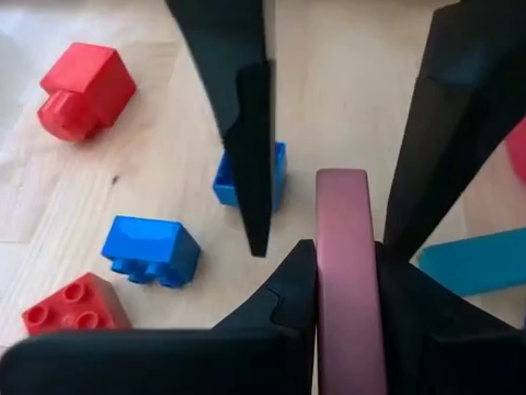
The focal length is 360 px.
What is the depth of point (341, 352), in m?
0.07
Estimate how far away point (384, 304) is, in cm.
7.9
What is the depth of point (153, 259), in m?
0.15
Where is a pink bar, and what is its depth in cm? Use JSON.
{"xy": [351, 341], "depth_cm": 7.5}
